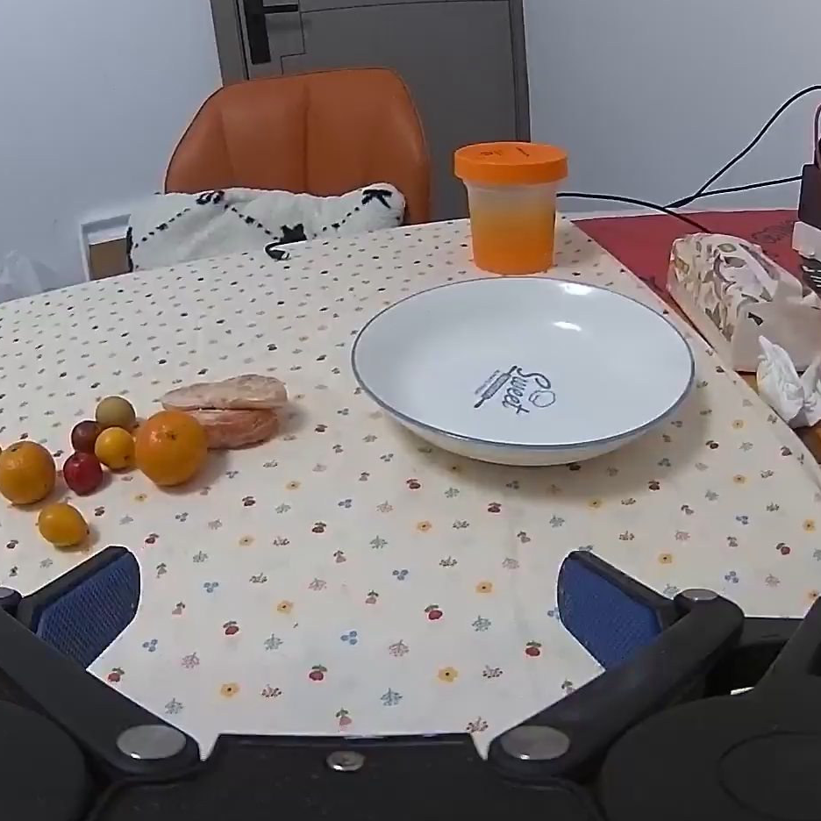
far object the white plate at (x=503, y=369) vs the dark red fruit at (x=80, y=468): white plate
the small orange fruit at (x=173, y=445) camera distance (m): 0.349
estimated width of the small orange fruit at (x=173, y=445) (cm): 4.1
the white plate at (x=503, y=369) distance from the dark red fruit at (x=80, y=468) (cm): 27.1
